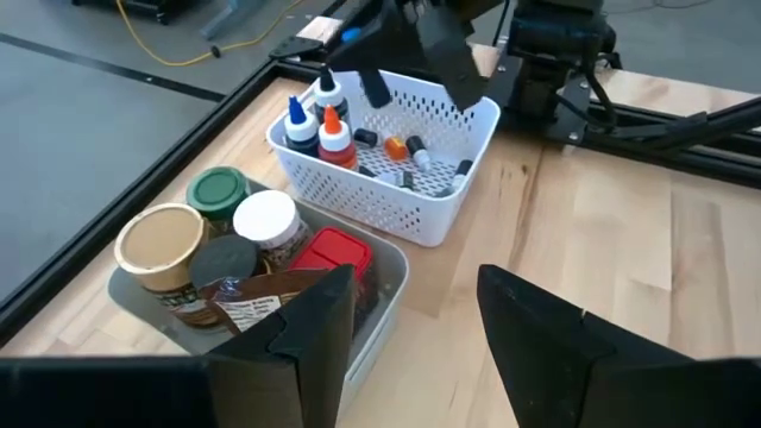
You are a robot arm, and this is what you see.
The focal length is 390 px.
To reach the brown packet at (241, 299) from the image centre, should the gripper move towards or away from the image's right edge?
A: towards B: away from
B
To focus on the brown packet at (241, 299) instead of the blue bottle at (302, 126), should a photographer set the lens farther or nearer?
A: nearer B: farther
A
